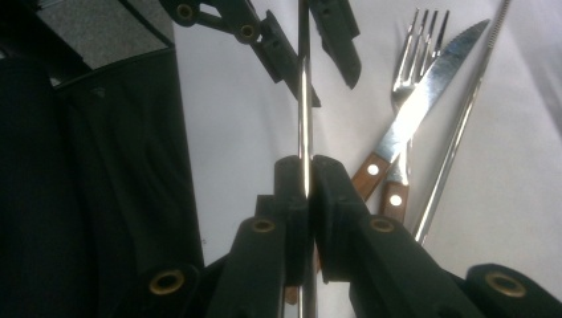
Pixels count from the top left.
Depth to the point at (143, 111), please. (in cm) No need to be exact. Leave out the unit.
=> 28
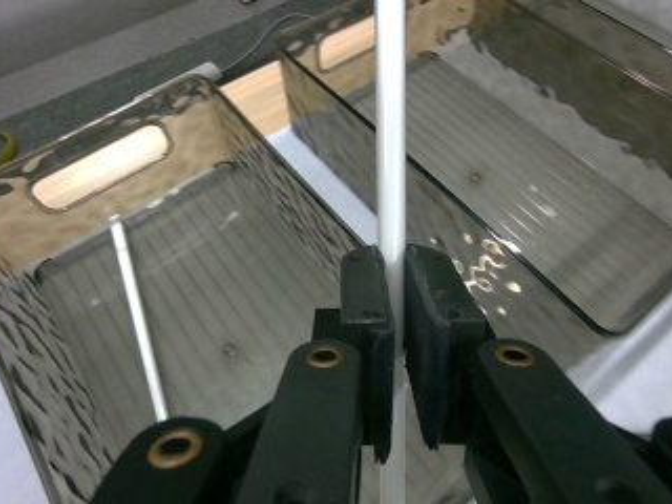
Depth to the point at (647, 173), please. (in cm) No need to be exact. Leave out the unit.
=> 29
